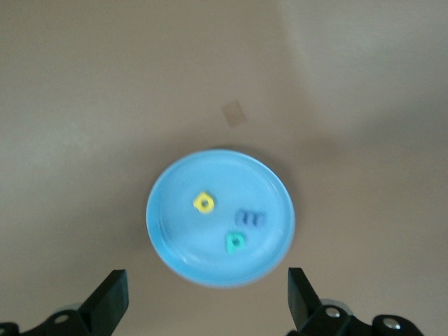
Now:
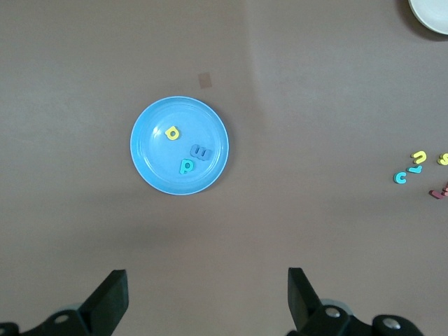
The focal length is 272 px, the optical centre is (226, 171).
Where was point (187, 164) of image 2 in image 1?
[236, 240]
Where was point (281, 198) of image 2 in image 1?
[380, 254]
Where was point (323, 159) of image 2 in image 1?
[437, 188]
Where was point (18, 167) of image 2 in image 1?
[11, 287]
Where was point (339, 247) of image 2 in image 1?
out of view
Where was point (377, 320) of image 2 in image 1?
on the gripper
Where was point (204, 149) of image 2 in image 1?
[255, 214]
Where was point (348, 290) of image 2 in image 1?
out of view
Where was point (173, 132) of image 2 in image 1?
[204, 201]
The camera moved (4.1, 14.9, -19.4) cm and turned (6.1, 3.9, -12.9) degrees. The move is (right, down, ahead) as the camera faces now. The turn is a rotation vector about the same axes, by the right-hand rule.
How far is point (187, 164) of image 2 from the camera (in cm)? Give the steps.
In image 1: (236, 240)
Lens distortion: small
Corrected for the turn = (236, 240) rotated by (-6.1, -3.9, 12.9) degrees = (198, 270)
Shift in y = 270 - 164 = 106 px
Pixels from centre = 270 - 171 = 99 px
Depth = (focal length * move down - pixels from centre * move ahead) / shift = (272 * 14.9 - 99 * (-19.4)) / 106 = (4052.8 - (-1920.6)) / 106 = 5973.4 / 106 = 56.4 cm
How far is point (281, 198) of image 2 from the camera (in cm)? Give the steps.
In image 1: (380, 254)
Lens distortion: small
Corrected for the turn = (380, 254) rotated by (-6.1, -3.9, 12.9) degrees = (337, 314)
Shift in y = 314 - 198 = 116 px
Pixels from centre = 314 - 171 = 143 px
Depth = (focal length * move down - pixels from centre * move ahead) / shift = (272 * 14.9 - 143 * (-19.4)) / 116 = (4052.8 - (-2774.2)) / 116 = 6827 / 116 = 58.9 cm
